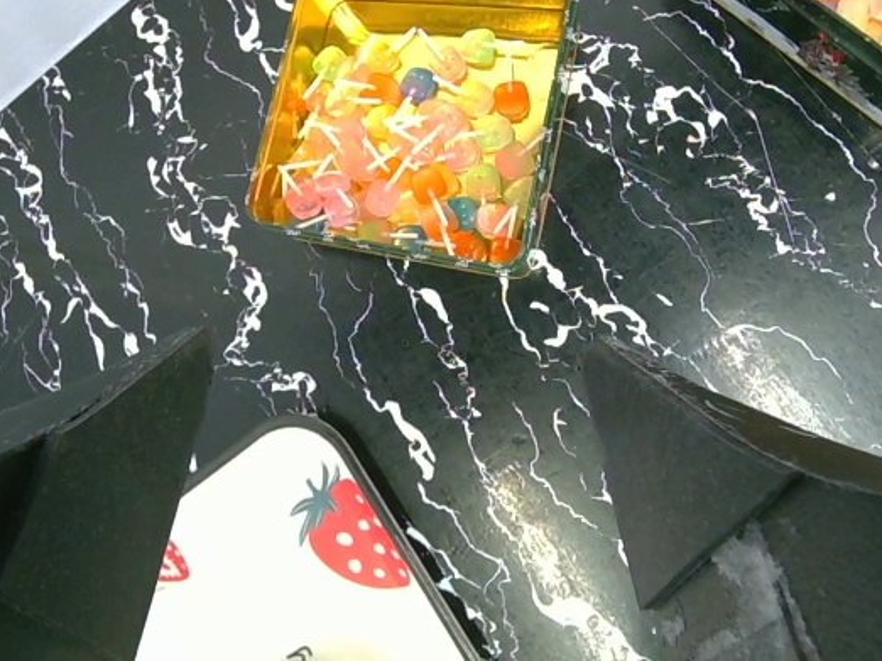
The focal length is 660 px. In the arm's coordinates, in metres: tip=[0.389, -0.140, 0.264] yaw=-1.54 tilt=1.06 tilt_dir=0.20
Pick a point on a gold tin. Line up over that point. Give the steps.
Gold tin: pixel (353, 2)
Spot straight below the gripper: (524, 366)
Offset right in the image ≈ -0.103 m
Offset up in the image ≈ 0.234 m
Image right, in the arm's axes = (cos(yaw), sin(yaw)) = (cos(-1.54), sin(-1.54)) = (0.031, -1.000)
Image up, in the arm's axes = (-sin(yaw), cos(yaw)) = (1.000, 0.031)
Move = offset right * image right + offset up * image up = -0.103 * (0.031, -1.000) + 0.234 * (1.000, 0.031) = (0.231, 0.110) m
Goal = tip + move = (0.389, -0.140) + (0.231, 0.110) = (0.620, -0.030) m
Distance to move = sqrt(0.231^2 + 0.110^2) = 0.256 m
Lined up already (within 0.02 m)? 0.256 >= 0.02, so no
